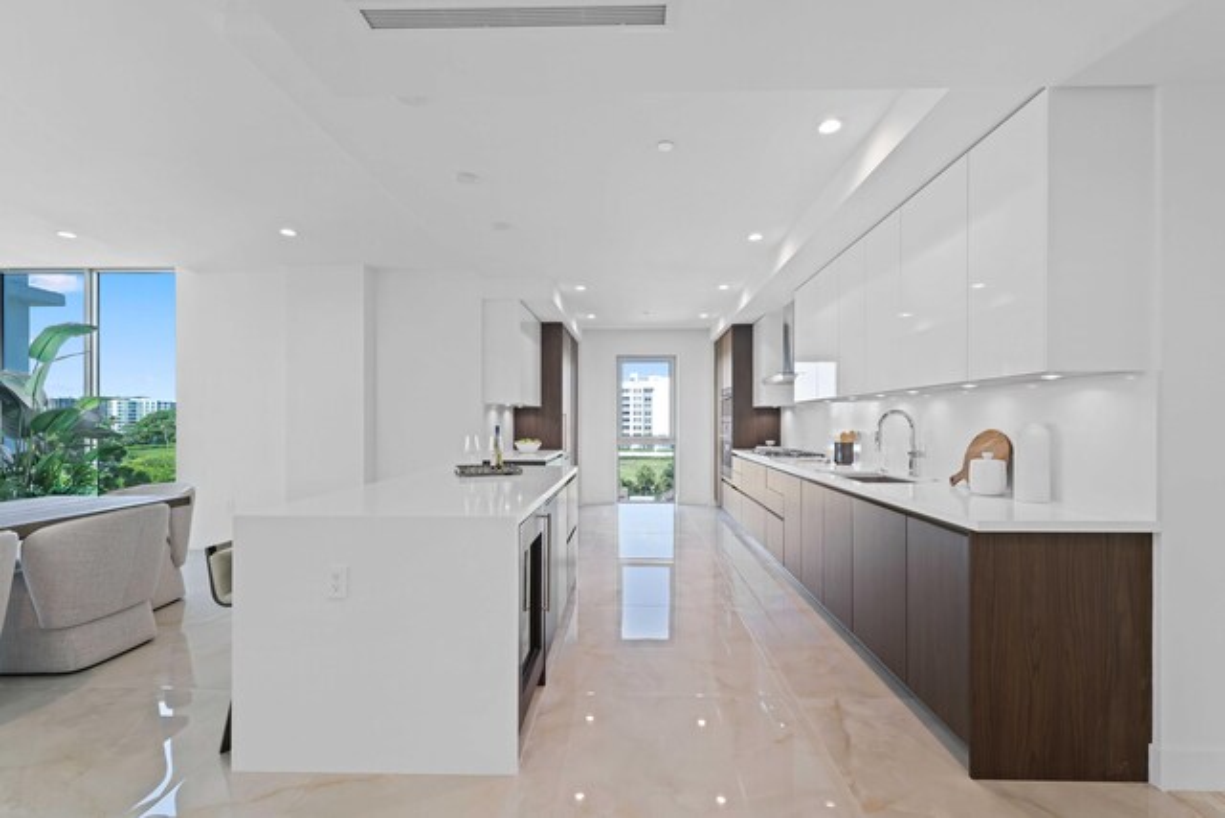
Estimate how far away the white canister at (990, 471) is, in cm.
271.1
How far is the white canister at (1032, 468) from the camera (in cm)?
247.1
